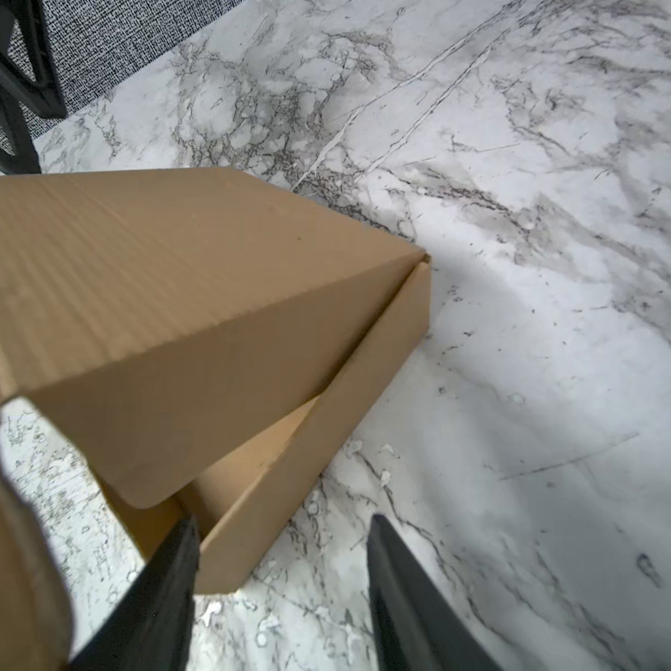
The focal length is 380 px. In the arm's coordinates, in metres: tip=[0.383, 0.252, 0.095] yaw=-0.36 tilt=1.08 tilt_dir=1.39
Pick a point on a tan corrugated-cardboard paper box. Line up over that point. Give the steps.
Tan corrugated-cardboard paper box: at (203, 320)
Spot straight below the gripper: (348, 563)
Offset right in the image ≈ -0.011 m
Offset up in the image ≈ 0.043 m
Image right, in the arm's axes = (cos(yaw), sin(yaw)) = (cos(-0.36), sin(-0.36)) = (0.936, -0.352)
Image up, in the arm's axes = (-sin(yaw), cos(yaw)) = (0.352, 0.936)
Move = offset right * image right + offset up * image up = -0.011 * (0.936, -0.352) + 0.043 * (0.352, 0.936) = (0.005, 0.044) m
New position = tip + move = (0.383, 0.252) + (0.005, 0.044) = (0.388, 0.296) m
Length of the move = sqrt(0.005^2 + 0.044^2) = 0.044 m
Already lined up (within 0.02 m)? 0.044 >= 0.02, so no
